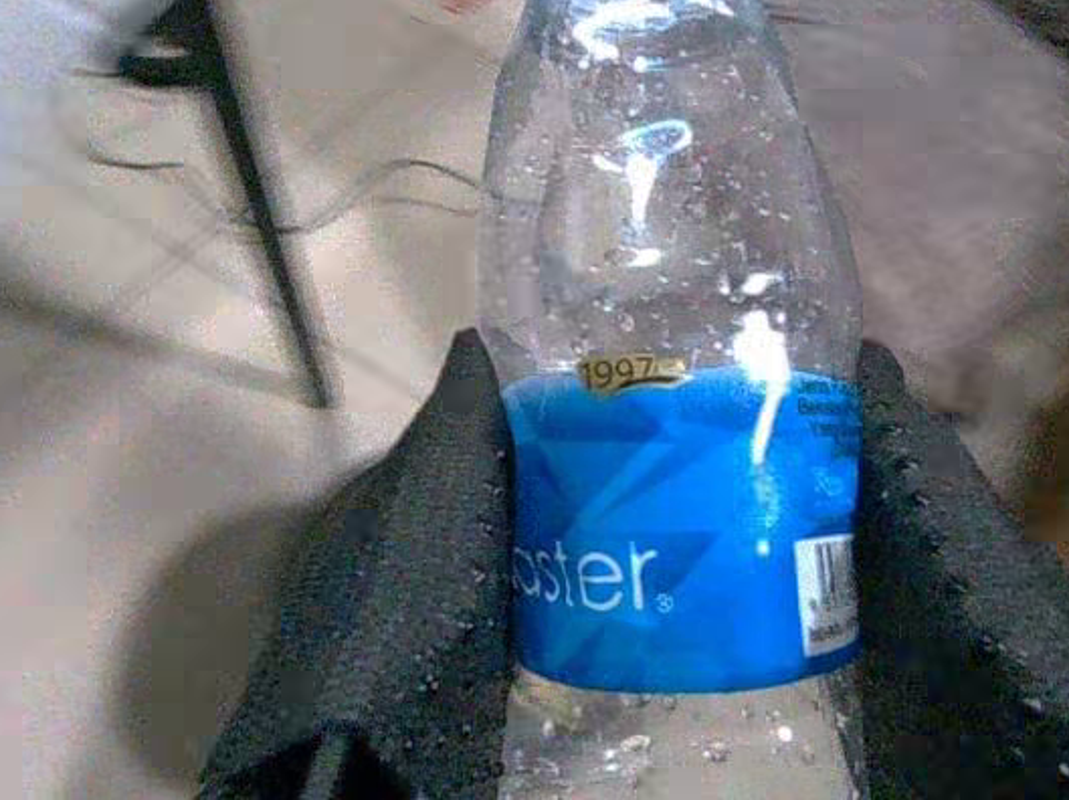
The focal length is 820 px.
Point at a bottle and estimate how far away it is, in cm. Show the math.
Position in the image: (669, 293)
Edge pixels: (479, 316), (857, 314)
Apparent size = sqrt((857 - 479)^2 + (316 - 314)^2) = 378 px
Actual size: about 3.9 cm
Distance = focal length * actual size / apparent size = 820 * 3.9 / 378 = 8.5 cm
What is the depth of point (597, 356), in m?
0.075
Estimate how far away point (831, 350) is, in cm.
7.9
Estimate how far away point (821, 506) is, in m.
0.073
